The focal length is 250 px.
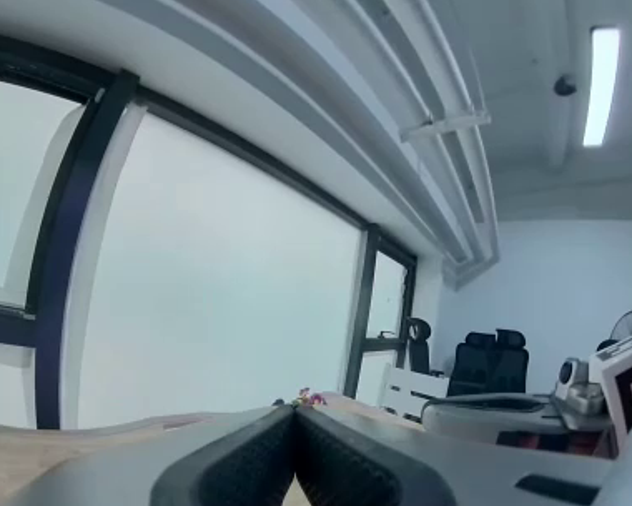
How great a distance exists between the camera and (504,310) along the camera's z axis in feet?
8.438

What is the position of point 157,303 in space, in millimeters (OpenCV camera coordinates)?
(-581, 176, 794)

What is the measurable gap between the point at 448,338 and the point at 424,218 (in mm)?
1763

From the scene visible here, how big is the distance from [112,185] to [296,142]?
0.738 metres

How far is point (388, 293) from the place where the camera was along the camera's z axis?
84.24 inches

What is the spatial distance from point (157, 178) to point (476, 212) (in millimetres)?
2263

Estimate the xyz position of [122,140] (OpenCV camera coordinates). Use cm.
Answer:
(-66.6, -42.1, 70.9)

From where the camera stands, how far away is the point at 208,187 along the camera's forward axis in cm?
98.3

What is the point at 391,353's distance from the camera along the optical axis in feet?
7.230

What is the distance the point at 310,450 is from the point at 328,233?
1.504 m

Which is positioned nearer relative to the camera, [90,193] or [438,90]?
[90,193]

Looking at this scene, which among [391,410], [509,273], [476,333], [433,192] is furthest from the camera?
[509,273]

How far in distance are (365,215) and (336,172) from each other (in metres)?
0.567

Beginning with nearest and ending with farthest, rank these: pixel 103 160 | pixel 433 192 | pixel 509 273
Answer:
1. pixel 103 160
2. pixel 433 192
3. pixel 509 273

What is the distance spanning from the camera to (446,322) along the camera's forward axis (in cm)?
292.5

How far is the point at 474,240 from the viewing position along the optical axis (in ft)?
7.804

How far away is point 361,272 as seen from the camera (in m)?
1.759

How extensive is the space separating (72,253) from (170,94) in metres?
0.666

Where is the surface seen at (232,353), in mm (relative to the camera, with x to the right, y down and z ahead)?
(-371, 446, 1012)

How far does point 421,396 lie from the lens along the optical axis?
3.807 ft

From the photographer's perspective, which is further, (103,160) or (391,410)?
(391,410)

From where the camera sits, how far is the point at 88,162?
0.567 meters

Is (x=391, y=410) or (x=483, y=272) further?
(x=483, y=272)
